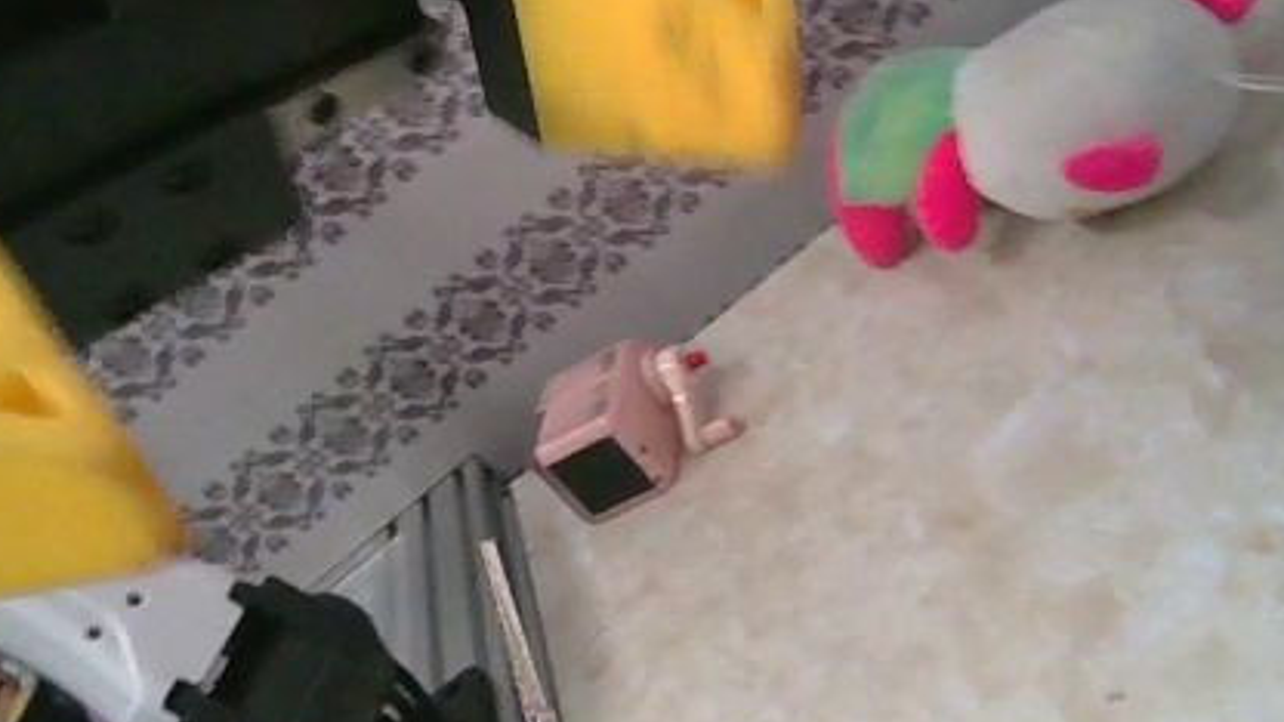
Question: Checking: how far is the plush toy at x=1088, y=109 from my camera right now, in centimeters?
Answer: 49.1 centimeters

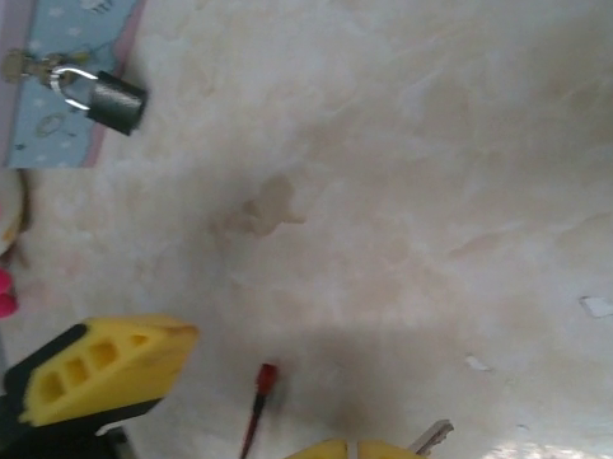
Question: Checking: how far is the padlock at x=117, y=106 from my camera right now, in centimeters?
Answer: 30.6 centimeters

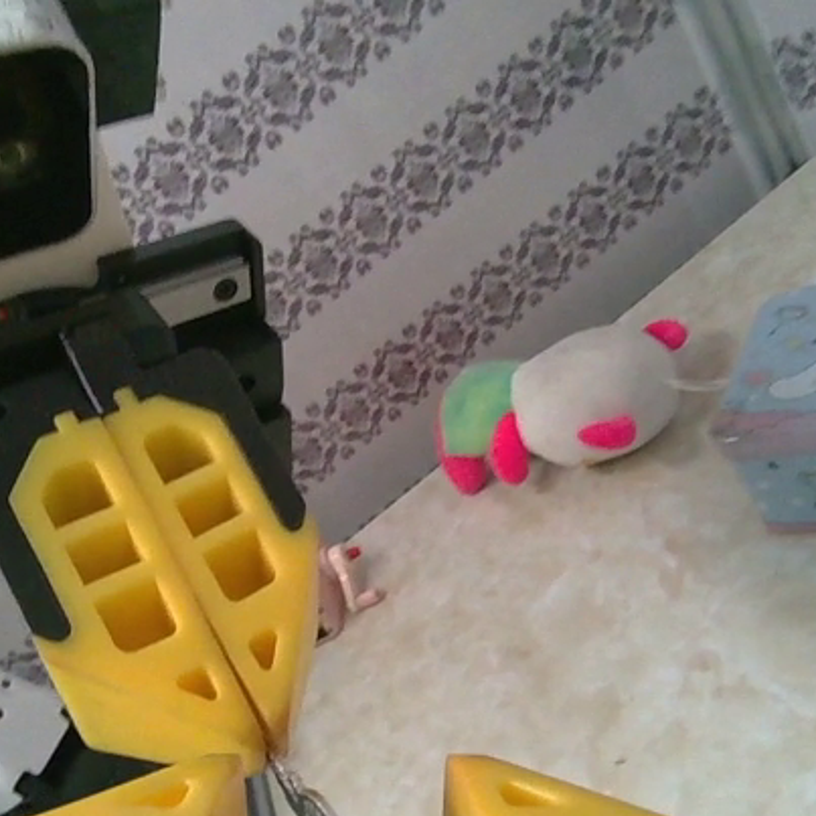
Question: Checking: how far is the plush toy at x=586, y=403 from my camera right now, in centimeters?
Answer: 53.4 centimeters

